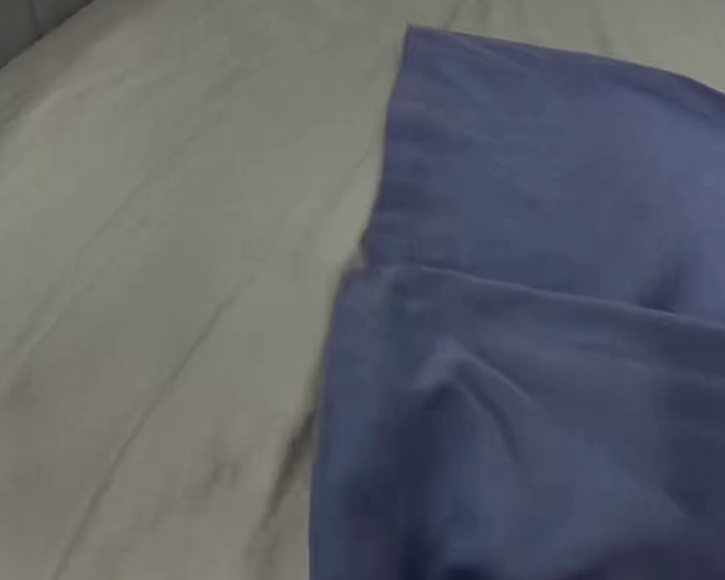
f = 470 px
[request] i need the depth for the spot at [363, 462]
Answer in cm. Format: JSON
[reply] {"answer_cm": 14.5}
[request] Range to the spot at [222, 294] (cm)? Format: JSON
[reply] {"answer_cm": 17.2}
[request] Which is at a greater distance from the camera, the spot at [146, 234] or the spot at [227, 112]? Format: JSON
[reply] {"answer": "spot at [227, 112]"}
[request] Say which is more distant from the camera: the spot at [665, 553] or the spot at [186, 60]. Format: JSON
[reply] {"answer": "spot at [186, 60]"}
